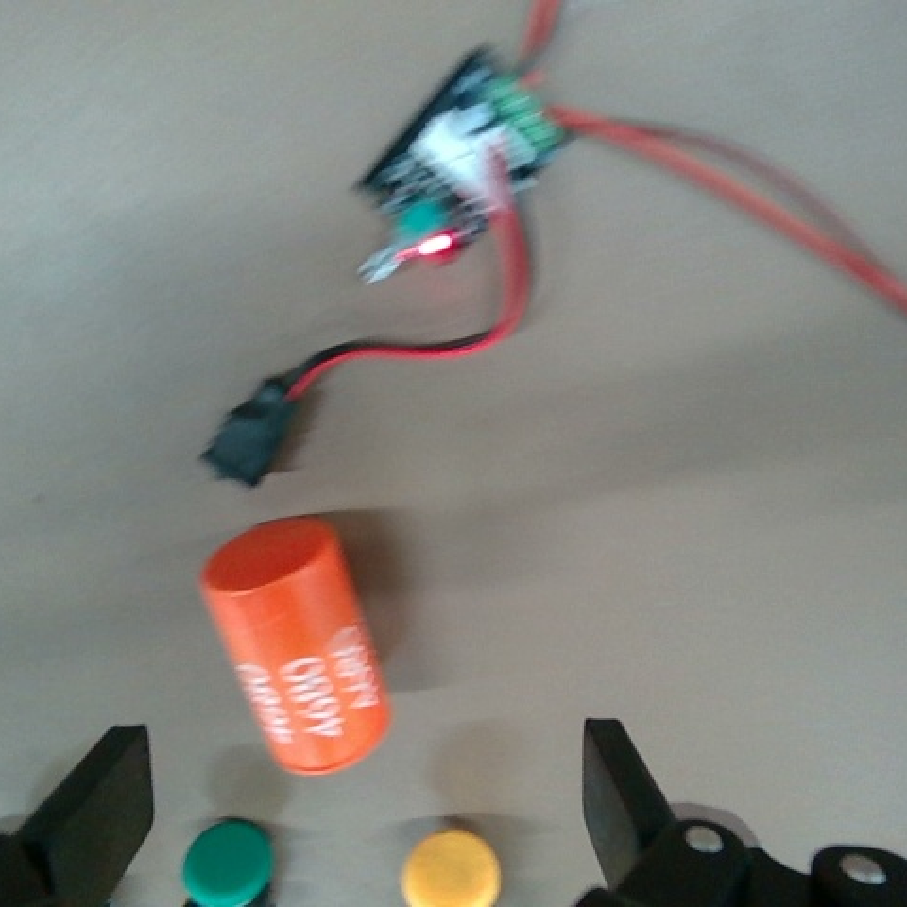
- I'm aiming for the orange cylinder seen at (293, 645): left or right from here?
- Left.
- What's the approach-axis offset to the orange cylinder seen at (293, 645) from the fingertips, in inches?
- 3 inches.
